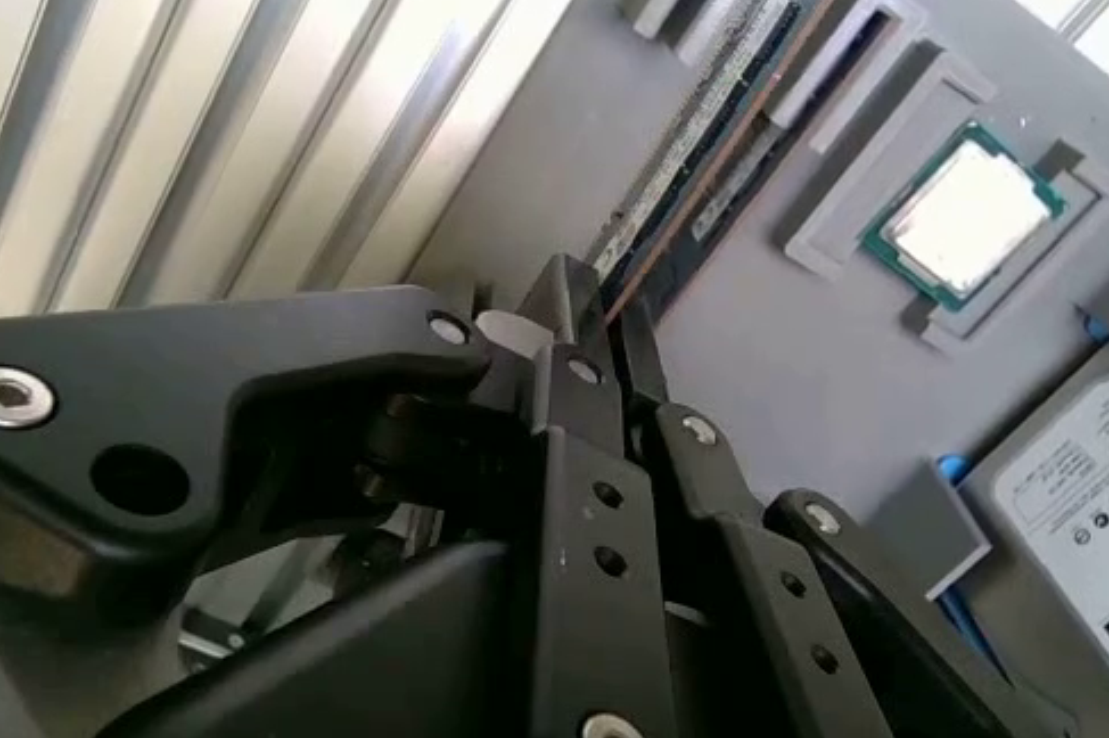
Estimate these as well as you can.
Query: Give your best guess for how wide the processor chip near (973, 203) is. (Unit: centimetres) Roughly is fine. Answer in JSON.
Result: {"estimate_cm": 4}
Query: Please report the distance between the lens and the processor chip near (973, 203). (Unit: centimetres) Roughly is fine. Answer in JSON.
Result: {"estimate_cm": 21}
